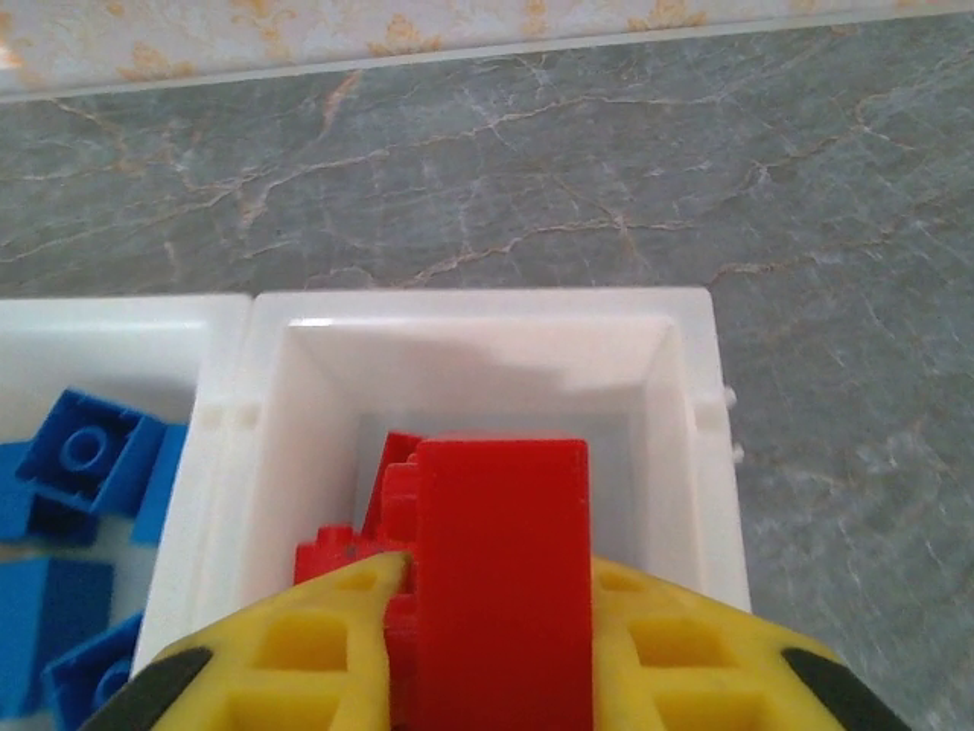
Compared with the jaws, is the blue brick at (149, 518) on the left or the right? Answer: left
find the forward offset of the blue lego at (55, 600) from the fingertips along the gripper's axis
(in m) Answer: 0.062 m
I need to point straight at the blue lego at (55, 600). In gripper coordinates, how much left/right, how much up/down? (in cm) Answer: left 13.5 cm, then down 7.3 cm
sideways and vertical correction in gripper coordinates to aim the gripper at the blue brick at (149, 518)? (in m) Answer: left 0.107 m, then down 0.051 m
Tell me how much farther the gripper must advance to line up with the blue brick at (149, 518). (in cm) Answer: 7.4 cm
